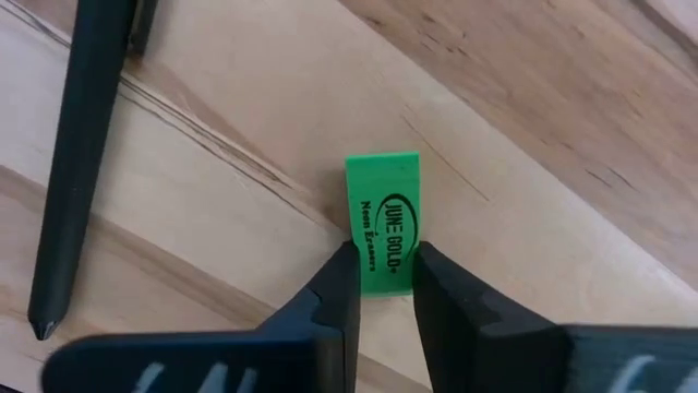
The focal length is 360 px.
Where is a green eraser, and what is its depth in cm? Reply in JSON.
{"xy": [384, 219], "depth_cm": 9.2}
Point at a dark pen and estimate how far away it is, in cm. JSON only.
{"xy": [81, 163], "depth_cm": 9.1}
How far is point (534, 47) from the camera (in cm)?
8.2
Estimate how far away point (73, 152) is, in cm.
8.9
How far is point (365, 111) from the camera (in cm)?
8.9
